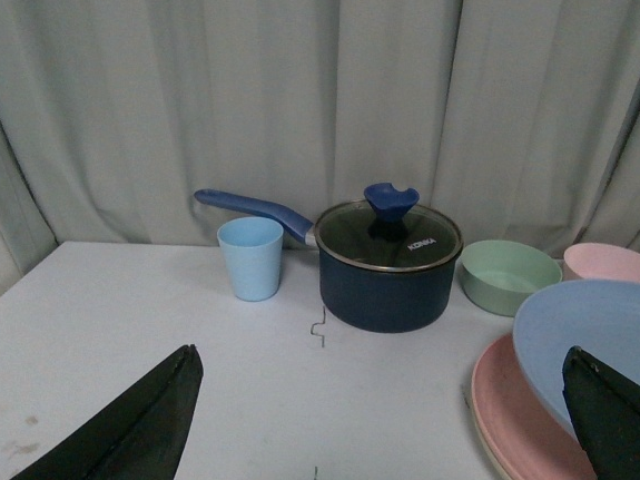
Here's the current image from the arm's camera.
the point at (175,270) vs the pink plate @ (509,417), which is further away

The point at (175,270).

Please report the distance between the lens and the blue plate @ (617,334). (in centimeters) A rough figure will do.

41 centimeters.

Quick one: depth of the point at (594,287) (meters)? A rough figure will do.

0.42 meters.

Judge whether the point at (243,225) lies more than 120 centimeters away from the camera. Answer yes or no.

No.

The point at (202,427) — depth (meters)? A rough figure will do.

0.39 meters.

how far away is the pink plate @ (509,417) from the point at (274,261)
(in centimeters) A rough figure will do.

30 centimeters.

